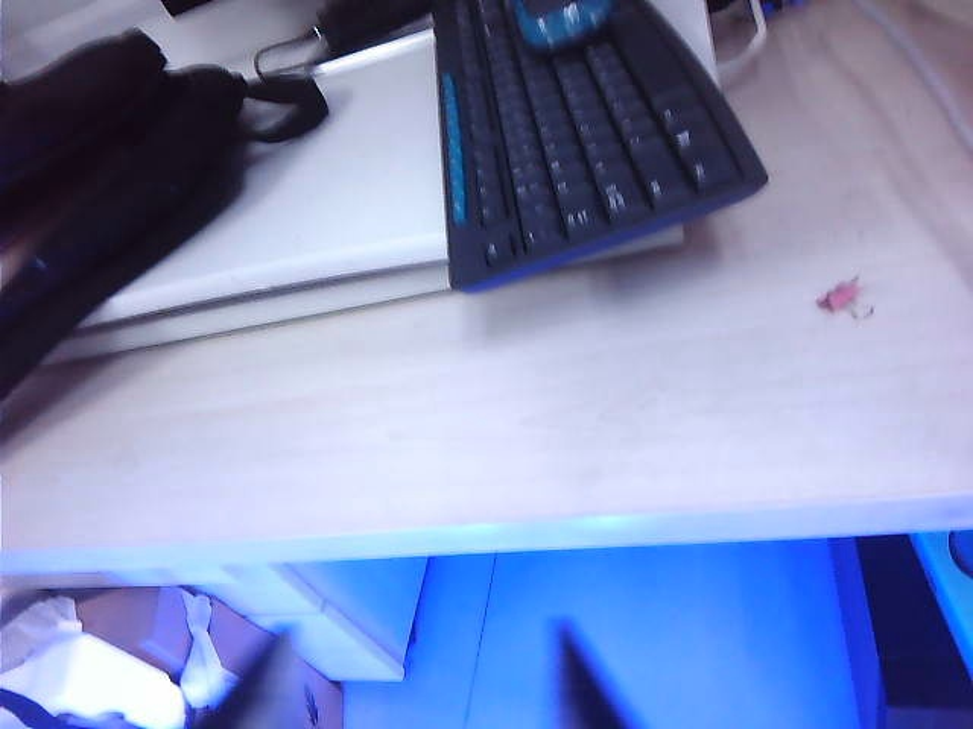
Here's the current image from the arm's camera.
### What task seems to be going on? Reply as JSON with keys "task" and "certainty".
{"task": "possibly picking up or clearing the small scrap from the desk", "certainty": "low"}

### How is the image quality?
Somewhat blurry, overexposed, with a blue tint

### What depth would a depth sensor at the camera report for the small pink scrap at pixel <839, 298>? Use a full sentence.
The small pink scrap at pixel <839, 298> appears at a camera distance of 12.7 inches.

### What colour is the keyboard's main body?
The keyboard's main body is dark grey or black.

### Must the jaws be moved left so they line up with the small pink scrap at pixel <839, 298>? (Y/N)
N.

